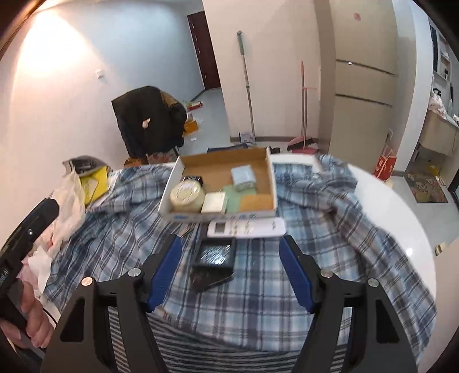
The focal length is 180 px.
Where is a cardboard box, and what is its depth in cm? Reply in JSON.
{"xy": [214, 166], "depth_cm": 46.7}
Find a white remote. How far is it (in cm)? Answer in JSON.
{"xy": [268, 227], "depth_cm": 31.1}
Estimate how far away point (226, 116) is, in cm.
245.5
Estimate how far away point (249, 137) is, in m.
1.777
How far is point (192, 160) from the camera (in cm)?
46.5
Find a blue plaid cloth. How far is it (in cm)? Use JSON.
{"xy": [255, 311], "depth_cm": 22.5}
